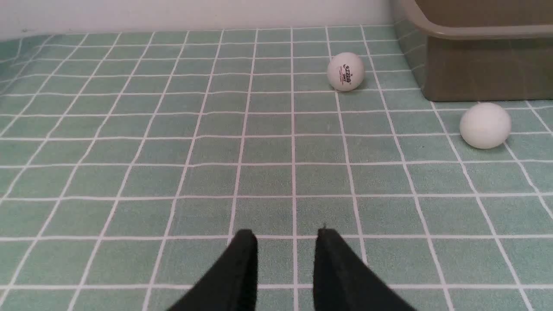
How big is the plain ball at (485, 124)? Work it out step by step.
Actual size ≈ 4.0 cm
Edge pixels: (485, 103), (485, 148)
Size in the image = 148 - 103 = 45 px
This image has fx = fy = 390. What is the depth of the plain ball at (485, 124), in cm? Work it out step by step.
Distance = focal length × actual size / size in the image = 390 × 4.0 / 45 = 34.7 cm
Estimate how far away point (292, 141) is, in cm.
36.7
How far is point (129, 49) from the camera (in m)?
0.52
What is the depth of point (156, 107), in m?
0.41
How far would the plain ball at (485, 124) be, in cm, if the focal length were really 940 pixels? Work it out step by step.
Distance = focal length × actual size / size in the image = 940 × 4.0 / 45 = 83.6 cm
